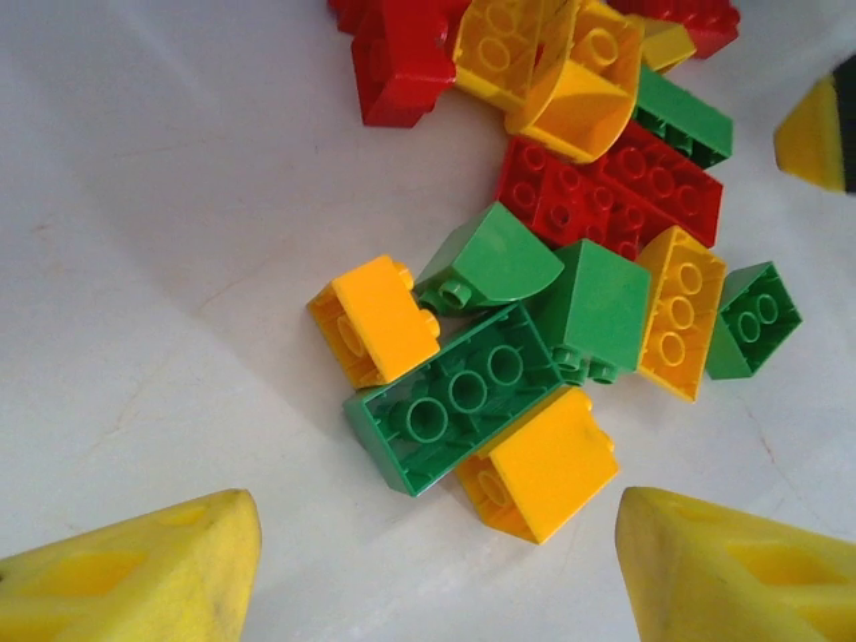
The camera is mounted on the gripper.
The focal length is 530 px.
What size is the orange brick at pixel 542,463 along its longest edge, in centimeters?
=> 4.9
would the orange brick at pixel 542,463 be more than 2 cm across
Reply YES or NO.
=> YES
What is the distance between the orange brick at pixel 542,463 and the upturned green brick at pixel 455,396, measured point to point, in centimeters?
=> 3.3
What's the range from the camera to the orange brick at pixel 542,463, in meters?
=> 0.157
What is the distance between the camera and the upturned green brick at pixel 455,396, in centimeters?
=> 16.5
